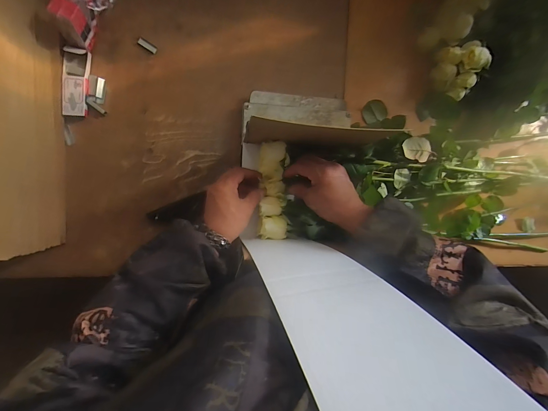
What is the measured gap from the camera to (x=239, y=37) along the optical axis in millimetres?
516

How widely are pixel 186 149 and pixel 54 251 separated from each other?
0.31m

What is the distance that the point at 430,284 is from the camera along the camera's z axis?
1.016 feet

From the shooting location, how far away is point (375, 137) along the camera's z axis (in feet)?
1.43

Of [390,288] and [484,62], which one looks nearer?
[390,288]

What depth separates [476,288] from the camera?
285 mm

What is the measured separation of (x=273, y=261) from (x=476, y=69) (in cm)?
53.0

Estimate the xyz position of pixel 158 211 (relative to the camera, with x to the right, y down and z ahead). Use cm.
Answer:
(-21.7, 1.2, 49.6)

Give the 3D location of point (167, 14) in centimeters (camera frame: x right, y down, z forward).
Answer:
(-20.2, -35.9, 49.8)

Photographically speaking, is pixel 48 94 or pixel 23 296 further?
pixel 23 296

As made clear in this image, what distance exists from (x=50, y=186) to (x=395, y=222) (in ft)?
1.83

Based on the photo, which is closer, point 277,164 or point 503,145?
point 277,164

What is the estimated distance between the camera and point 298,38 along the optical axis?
1.735ft

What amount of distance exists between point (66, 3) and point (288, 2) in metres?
0.38

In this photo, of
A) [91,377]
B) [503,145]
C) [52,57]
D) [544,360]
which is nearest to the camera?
[544,360]

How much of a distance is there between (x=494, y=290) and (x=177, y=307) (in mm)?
360

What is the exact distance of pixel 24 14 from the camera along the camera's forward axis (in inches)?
16.35

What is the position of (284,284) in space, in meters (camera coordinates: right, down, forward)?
(0.011, 0.083, 0.276)

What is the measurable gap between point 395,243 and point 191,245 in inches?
10.18

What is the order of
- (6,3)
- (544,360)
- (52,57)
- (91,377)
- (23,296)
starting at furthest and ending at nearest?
(23,296) → (52,57) → (6,3) → (91,377) → (544,360)

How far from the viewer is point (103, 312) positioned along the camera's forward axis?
0.29m

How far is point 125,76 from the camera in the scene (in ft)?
1.62

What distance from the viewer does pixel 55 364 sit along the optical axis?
0.24 meters
